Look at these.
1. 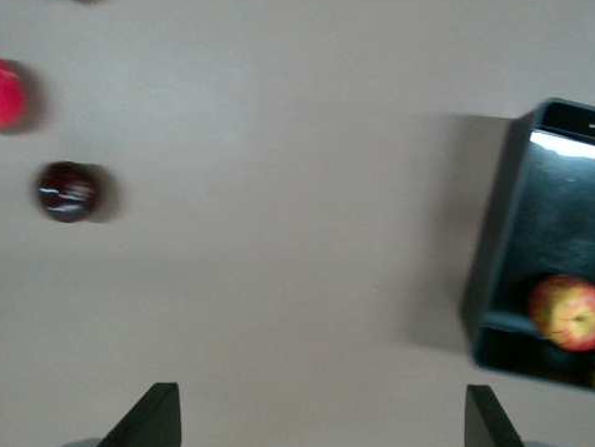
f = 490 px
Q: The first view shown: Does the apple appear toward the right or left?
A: right
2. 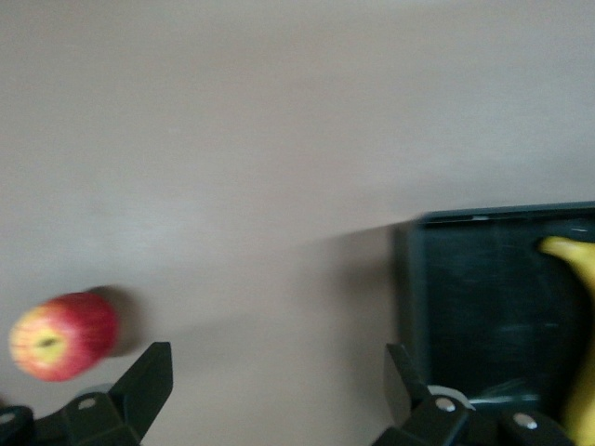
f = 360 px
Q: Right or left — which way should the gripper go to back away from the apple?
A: right
